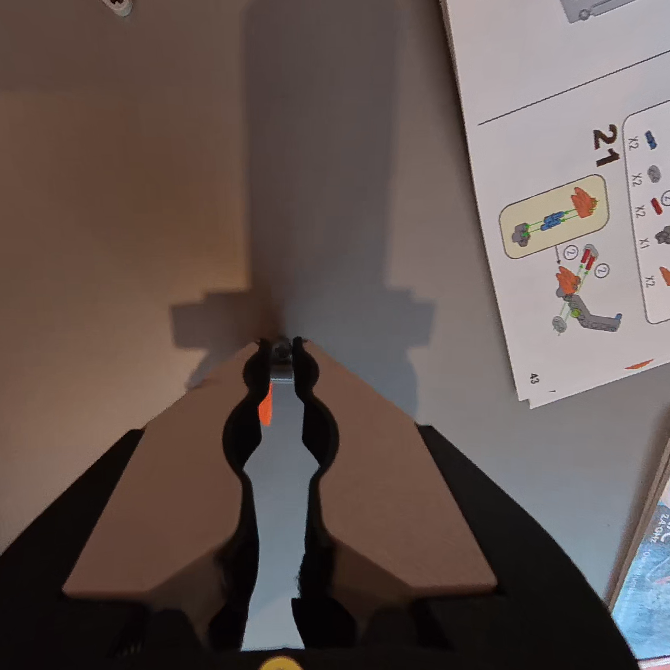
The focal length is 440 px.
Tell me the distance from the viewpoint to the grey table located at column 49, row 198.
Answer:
145 mm
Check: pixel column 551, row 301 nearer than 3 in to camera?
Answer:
No
